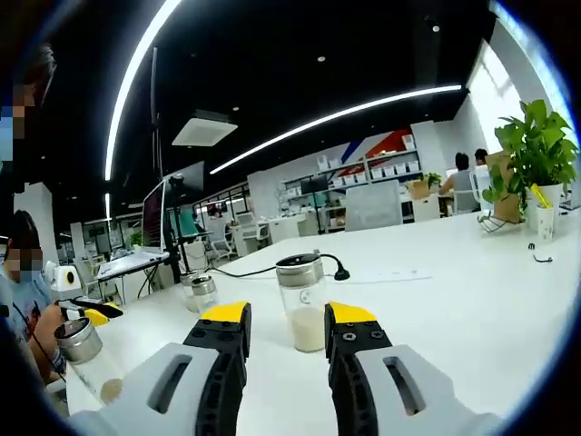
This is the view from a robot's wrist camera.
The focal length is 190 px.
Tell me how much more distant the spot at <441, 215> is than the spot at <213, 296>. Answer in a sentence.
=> The depth of the spot at <441, 215> exceeds that of the spot at <213, 296> by 1.76 meters.
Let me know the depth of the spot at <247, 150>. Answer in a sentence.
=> The z-distance from the camera to the spot at <247, 150> is 4.27 meters.
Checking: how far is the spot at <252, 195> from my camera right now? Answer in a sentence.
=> Looking through the camera, the spot at <252, 195> is about 5.82 meters away.
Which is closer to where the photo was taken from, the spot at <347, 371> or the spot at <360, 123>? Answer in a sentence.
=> Between the spot at <347, 371> and the spot at <360, 123>, the lens is nearest to the spot at <347, 371>.
